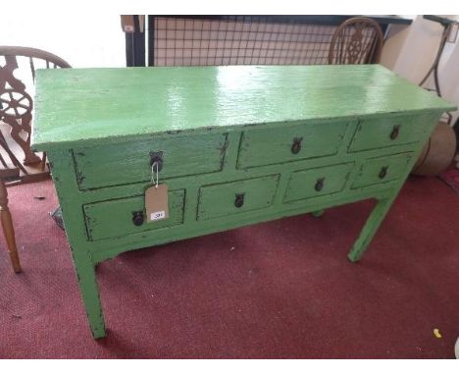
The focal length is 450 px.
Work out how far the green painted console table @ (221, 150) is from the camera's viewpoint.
~3.9 feet.
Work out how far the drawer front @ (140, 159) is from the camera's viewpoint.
~3.7 feet.
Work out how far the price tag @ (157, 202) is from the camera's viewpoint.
~3.9 feet.
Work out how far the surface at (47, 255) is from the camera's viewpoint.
~5.8 feet.
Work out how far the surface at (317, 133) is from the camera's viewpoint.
~4.3 feet.
